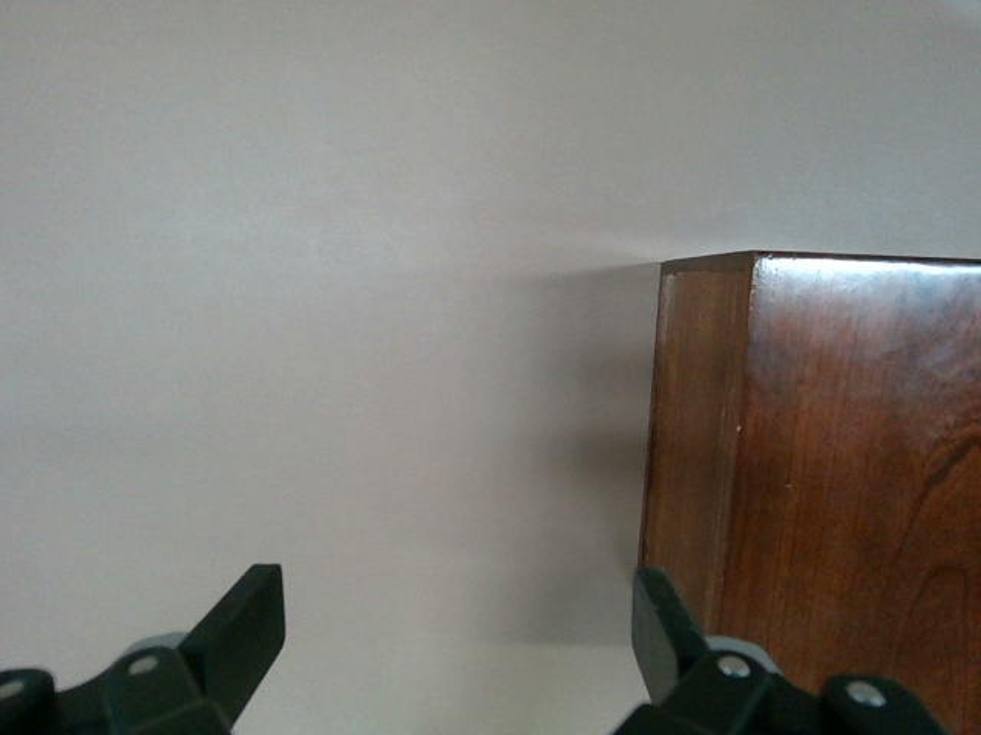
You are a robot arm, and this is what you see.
Robot, how far are your fingertips from the box at (814, 475)?
(1) 67.5 centimeters
(2) 14.7 centimeters
(3) 144.6 centimeters
(4) 31.5 centimeters
4
